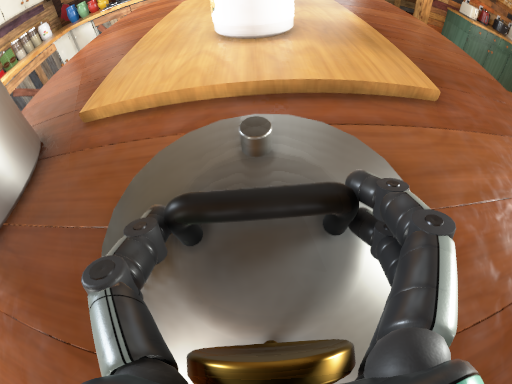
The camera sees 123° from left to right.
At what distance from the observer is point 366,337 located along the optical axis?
0.114 metres

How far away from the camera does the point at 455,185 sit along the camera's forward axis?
0.203 meters

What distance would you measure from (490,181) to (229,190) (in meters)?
0.326

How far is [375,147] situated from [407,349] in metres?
0.244

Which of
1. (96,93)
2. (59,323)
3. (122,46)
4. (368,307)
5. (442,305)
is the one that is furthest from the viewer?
(122,46)

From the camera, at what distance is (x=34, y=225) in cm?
20.9

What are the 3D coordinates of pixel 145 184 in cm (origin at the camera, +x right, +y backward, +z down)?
(-9.3, -18.6, -0.6)

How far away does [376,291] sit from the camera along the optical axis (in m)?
0.124

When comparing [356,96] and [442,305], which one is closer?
[442,305]

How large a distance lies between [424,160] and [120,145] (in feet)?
1.210

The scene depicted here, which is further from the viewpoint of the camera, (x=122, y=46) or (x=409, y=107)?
(x=122, y=46)

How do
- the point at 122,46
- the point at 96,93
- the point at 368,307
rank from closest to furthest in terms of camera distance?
the point at 368,307 → the point at 96,93 → the point at 122,46

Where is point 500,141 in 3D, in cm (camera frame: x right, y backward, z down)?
(40.4, -24.0, -8.3)

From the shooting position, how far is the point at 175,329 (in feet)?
0.394

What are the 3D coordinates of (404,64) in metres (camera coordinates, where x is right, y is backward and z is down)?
(0.256, -0.316, -0.220)

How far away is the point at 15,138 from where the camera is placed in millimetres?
218

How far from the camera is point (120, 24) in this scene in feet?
2.497

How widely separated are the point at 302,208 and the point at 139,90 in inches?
12.44

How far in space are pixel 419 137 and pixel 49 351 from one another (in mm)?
471

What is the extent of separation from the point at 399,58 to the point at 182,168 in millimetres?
413

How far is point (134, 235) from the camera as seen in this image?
98 millimetres

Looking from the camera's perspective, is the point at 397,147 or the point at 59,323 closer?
the point at 59,323

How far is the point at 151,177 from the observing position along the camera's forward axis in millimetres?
189
